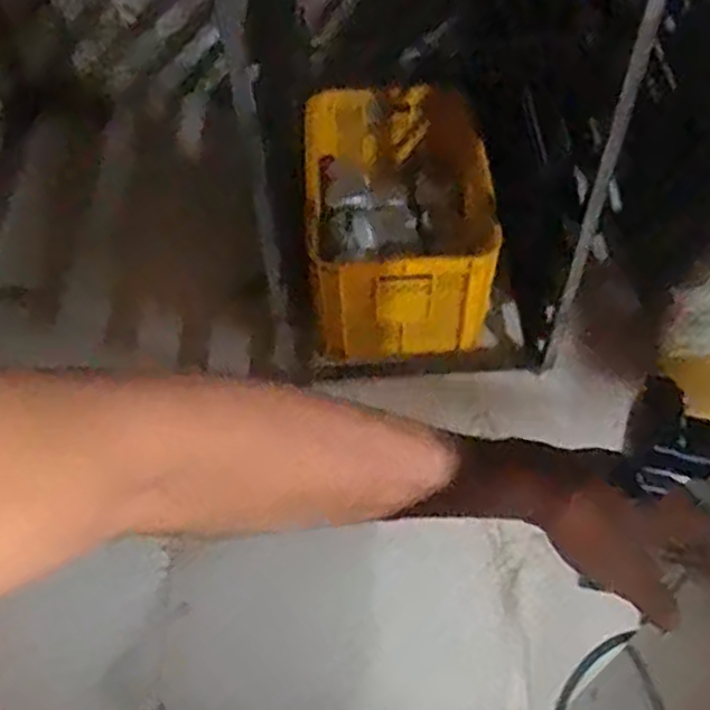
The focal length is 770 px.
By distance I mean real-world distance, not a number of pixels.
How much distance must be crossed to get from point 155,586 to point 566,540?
102.2 centimetres

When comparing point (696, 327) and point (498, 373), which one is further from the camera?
point (498, 373)

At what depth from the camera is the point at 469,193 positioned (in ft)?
5.022

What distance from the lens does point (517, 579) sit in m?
1.274

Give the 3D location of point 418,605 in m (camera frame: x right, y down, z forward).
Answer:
(0.108, 0.426, 1.299)

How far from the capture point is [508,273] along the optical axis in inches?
62.24

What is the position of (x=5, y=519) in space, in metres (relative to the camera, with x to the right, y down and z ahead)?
(-0.099, 0.046, 0.216)

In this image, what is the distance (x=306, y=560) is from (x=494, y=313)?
25.11 inches

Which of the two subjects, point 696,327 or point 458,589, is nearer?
point 696,327

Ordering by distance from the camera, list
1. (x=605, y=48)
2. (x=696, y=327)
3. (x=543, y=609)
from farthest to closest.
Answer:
(x=605, y=48) > (x=543, y=609) > (x=696, y=327)

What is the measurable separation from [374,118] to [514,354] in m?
0.588

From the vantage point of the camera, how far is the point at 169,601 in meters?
1.295

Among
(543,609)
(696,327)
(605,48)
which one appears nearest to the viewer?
(696,327)

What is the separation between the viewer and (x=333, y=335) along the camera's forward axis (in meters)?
1.491

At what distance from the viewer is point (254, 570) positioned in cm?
133.1

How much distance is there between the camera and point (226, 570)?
132.5 centimetres

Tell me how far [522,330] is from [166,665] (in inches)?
35.99

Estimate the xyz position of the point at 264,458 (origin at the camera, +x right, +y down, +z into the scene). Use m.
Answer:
(-0.039, 0.045, 0.334)

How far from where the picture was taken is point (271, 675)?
1.268m

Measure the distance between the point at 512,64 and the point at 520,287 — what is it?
43.1cm

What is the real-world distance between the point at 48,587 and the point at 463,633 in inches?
26.73

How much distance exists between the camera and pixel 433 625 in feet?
4.188

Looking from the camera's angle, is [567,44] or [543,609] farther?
[567,44]
